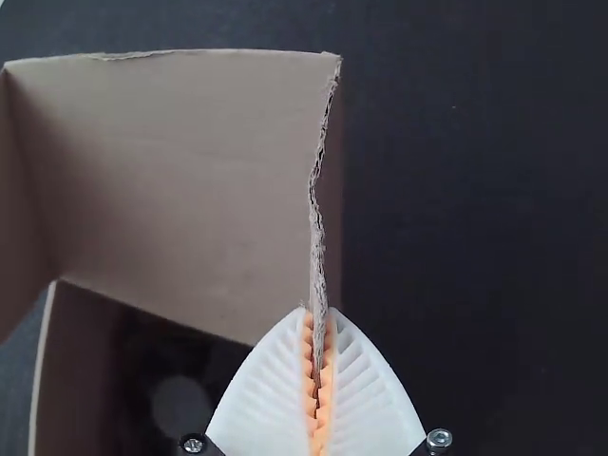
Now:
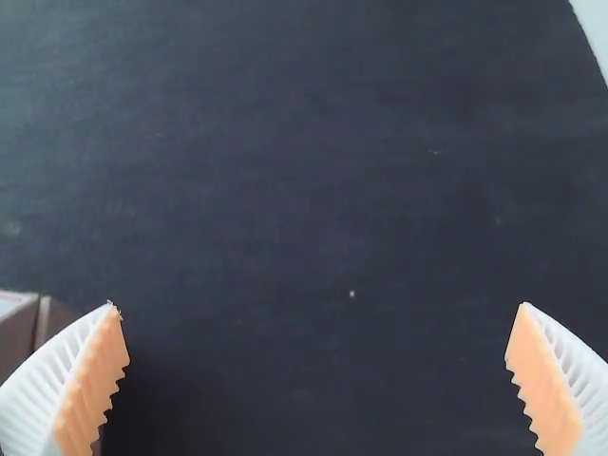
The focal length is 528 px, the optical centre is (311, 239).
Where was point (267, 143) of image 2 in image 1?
[591, 147]
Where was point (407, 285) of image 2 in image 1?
out of view
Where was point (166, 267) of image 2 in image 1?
[474, 288]
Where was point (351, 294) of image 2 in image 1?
out of view
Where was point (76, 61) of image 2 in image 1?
out of view
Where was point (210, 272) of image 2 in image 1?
[525, 302]
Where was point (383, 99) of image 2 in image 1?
out of view
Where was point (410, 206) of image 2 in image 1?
out of view
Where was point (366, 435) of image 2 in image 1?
out of view
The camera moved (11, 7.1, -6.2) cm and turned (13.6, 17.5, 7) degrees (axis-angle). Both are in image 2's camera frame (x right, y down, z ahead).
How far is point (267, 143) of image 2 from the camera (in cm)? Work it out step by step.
In image 1: (591, 147)
Lens distortion: too large to triangulate
Depth by eye ≈ 38.5 cm
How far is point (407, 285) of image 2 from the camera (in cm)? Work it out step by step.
In image 1: out of view, so can't triangulate
Depth by eye ≈ 33.4 cm
